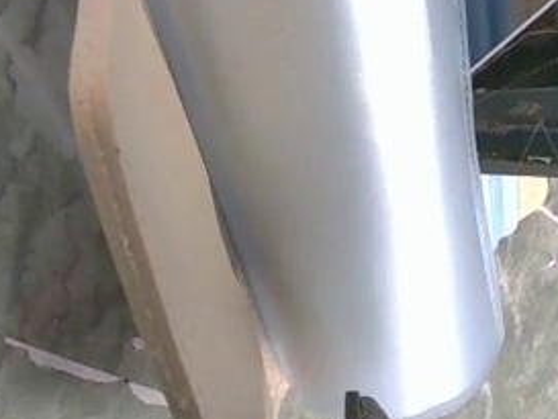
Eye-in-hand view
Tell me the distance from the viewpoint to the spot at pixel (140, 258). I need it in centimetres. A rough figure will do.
9 centimetres.
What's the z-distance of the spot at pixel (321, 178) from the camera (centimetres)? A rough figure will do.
13 centimetres.
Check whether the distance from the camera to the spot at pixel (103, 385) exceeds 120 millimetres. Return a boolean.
True
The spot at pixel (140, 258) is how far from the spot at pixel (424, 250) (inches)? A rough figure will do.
2 inches.
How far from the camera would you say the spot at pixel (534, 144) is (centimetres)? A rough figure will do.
17 centimetres.
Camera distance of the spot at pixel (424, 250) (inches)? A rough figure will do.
5 inches.
